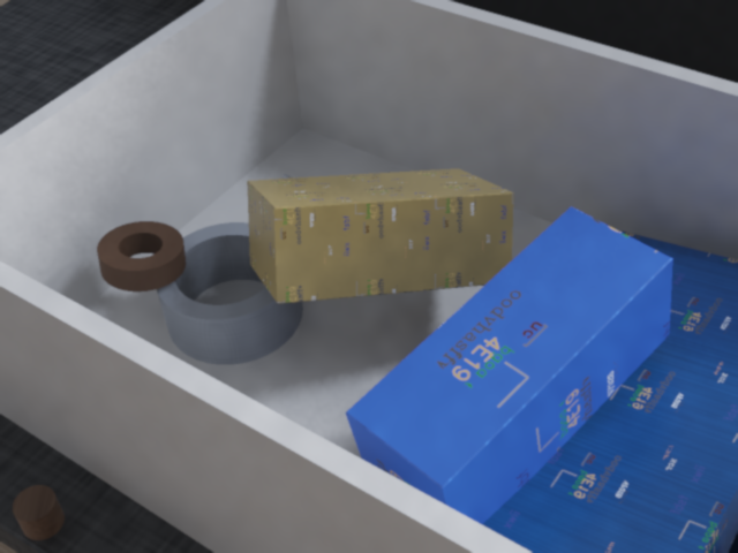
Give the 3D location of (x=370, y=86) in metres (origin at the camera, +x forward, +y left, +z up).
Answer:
(0.883, -0.001, 0.162)

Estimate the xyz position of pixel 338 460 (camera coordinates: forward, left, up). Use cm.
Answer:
(48.8, 1.4, -8.7)

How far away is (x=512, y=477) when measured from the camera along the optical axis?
577 millimetres

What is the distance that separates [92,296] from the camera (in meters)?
0.82

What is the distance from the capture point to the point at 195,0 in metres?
1.17

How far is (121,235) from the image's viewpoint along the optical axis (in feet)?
2.51

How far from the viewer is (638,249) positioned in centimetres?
60.2

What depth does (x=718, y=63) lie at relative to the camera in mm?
965

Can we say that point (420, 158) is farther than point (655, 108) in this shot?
Yes

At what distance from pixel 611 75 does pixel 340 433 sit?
0.32 m

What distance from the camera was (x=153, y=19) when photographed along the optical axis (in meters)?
1.14

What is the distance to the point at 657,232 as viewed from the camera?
792 mm

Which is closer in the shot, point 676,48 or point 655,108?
point 655,108

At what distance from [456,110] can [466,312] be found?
29.1 centimetres

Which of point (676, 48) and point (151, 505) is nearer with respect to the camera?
point (151, 505)

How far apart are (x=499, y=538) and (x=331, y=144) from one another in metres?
0.56

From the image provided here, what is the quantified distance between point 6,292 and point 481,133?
40.8 cm
